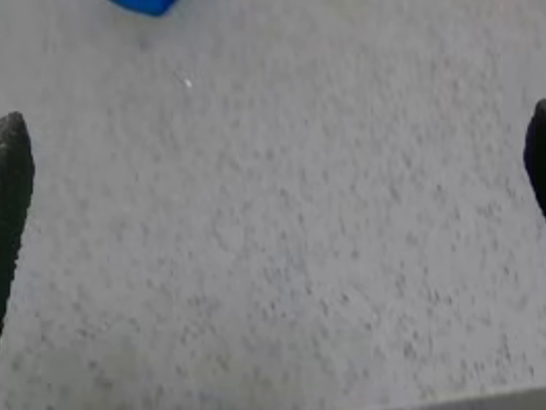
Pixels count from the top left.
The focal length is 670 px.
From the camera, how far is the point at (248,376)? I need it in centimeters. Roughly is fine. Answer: Maybe 34 cm.
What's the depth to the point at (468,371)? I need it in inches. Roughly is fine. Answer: 13 in, roughly.
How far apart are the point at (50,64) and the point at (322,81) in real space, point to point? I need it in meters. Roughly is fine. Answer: The distance is about 0.20 m.
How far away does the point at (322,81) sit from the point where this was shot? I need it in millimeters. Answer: The point at (322,81) sits about 450 mm away.
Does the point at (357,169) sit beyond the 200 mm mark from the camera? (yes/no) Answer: Yes.
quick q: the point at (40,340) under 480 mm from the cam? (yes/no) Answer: Yes.
